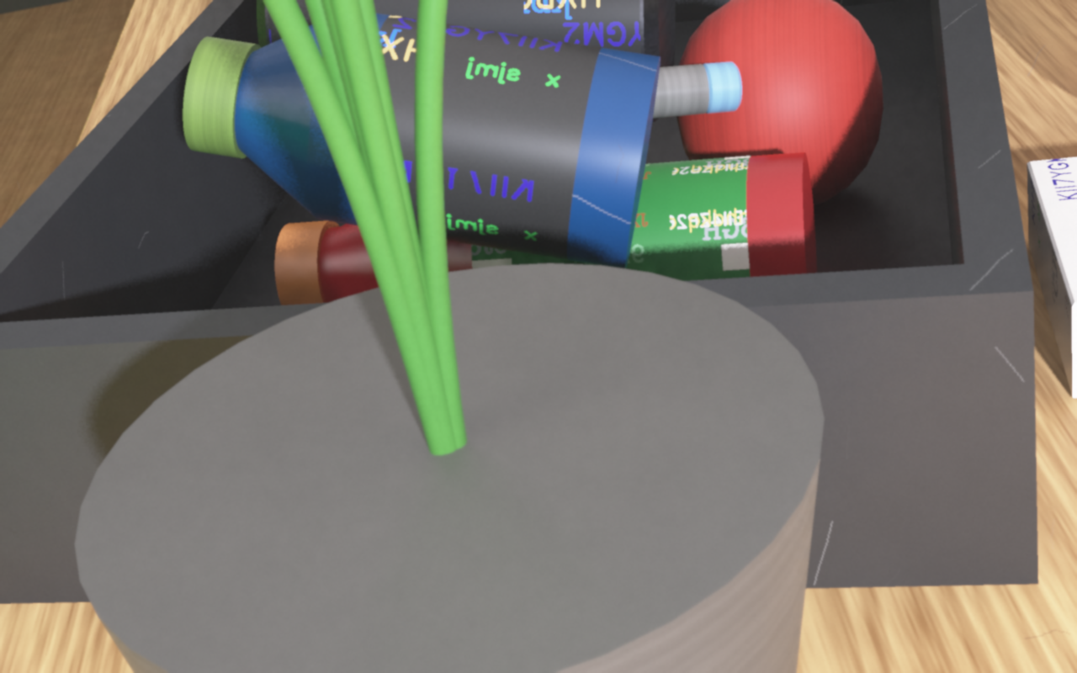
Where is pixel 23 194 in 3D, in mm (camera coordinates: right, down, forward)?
(-883, -243, 2889)

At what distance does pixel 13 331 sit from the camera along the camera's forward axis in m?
0.40

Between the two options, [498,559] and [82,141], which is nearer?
[498,559]

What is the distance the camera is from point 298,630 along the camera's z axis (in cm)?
23.1

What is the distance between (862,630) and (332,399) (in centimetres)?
14.7

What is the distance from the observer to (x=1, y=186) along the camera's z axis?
2.94 meters

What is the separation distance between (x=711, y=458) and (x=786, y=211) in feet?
0.68

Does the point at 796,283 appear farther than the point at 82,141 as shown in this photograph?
No

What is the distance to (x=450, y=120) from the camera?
1.343ft

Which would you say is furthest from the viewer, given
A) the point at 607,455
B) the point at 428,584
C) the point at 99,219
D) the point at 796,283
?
the point at 99,219

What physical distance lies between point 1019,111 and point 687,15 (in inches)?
6.63

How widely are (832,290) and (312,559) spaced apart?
0.15 m

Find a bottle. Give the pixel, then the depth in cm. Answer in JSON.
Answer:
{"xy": [505, 134], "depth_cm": 40.8}

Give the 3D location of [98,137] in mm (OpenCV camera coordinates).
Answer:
(-129, -59, 496)

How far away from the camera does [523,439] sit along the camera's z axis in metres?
0.26

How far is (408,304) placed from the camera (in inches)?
9.80

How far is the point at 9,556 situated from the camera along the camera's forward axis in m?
0.42

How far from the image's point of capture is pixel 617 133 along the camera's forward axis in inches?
16.01
